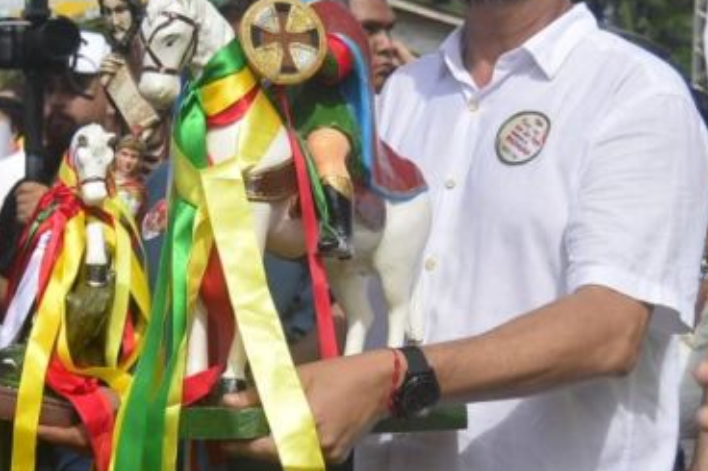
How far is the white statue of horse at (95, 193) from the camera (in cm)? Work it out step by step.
Endpoints: (97, 124), (90, 280)
Real size ≈ 28.6 cm
Size in pixels = sqrt((97 - 90)^2 + (280 - 124)^2) = 156 px
Focal length ≈ 1520 px
Depth = focal length * real size / size in pixels = 1520 * 28.6 / 156 = 278.7 cm
